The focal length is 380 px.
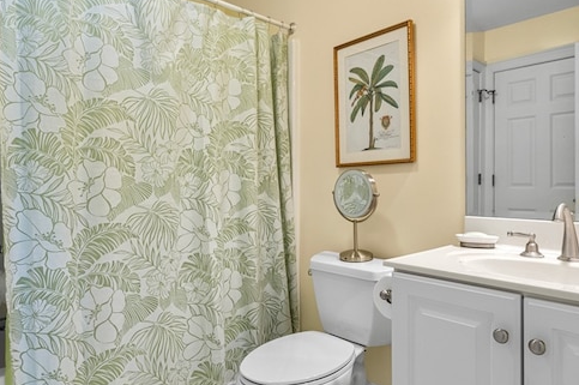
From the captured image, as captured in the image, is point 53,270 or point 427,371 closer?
point 427,371

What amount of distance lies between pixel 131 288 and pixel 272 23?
1.51 m

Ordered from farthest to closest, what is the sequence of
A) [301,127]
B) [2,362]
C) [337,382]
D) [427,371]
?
[301,127] → [2,362] → [337,382] → [427,371]

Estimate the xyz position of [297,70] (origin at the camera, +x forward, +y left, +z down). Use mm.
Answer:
(2119, -46, -674)

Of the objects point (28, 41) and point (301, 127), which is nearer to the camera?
point (28, 41)

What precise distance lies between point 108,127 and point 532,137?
1.57m

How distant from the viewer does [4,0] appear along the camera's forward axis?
1.26 metres

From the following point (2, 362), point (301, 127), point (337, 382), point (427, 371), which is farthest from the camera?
point (301, 127)

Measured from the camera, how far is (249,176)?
6.16 ft

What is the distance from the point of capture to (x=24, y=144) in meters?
1.29

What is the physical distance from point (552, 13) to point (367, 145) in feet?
2.64

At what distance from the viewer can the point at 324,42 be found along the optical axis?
6.51ft

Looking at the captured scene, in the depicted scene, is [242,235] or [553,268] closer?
[553,268]

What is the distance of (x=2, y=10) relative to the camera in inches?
49.5

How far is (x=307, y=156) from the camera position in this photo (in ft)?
6.83

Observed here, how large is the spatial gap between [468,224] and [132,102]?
55.6 inches

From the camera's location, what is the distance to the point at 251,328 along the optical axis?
1.89m

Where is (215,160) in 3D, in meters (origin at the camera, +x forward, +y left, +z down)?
(1.76, 0.34, -0.15)

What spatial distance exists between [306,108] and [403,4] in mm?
683

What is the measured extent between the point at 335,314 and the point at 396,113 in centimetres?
92

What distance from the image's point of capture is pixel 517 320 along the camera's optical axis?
0.88 metres

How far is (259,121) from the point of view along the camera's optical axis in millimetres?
1970

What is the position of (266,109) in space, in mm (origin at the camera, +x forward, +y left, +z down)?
(1977, 119, -427)
